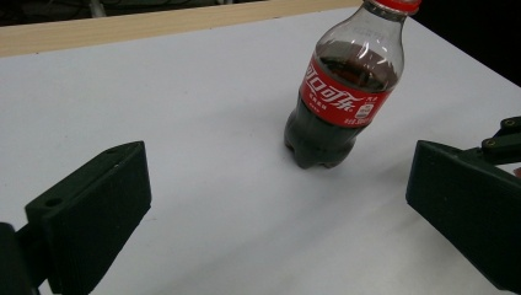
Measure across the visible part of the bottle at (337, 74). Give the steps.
Real size: about 5.7 cm
Edge pixels: (310, 64), (389, 95)
Size in the image = sqrt((389 - 310)^2 + (95 - 64)^2) = 85 px
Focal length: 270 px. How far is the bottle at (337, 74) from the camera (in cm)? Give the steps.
Distance = focal length * real size / size in the image = 270 * 5.7 / 85 = 18.1 cm
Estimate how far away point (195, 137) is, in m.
0.25
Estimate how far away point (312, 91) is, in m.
0.19
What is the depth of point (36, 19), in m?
1.33
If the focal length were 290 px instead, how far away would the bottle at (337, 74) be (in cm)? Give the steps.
Distance = focal length * real size / size in the image = 290 * 5.7 / 85 = 19.4 cm
